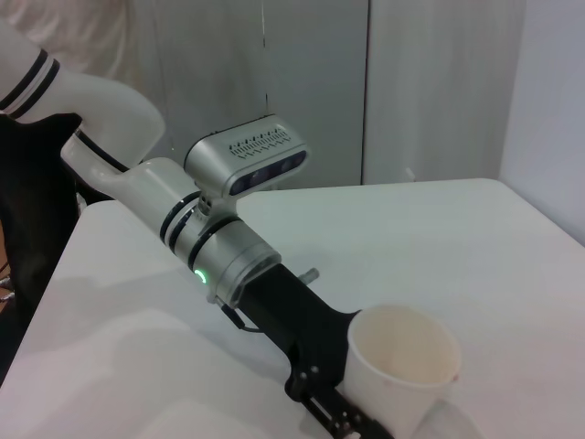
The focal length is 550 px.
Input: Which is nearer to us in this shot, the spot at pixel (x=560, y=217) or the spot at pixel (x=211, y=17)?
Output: The spot at pixel (x=560, y=217)
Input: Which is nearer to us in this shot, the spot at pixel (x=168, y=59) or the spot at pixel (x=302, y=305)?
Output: The spot at pixel (x=302, y=305)
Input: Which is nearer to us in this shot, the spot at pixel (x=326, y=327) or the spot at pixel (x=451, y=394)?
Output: The spot at pixel (x=326, y=327)
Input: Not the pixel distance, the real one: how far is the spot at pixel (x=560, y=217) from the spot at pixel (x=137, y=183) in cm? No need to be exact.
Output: Around 55 centimetres
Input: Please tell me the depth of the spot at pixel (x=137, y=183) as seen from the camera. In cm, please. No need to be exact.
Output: Around 43 centimetres
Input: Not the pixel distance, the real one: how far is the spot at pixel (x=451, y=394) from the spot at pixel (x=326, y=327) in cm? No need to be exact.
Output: Around 14 centimetres
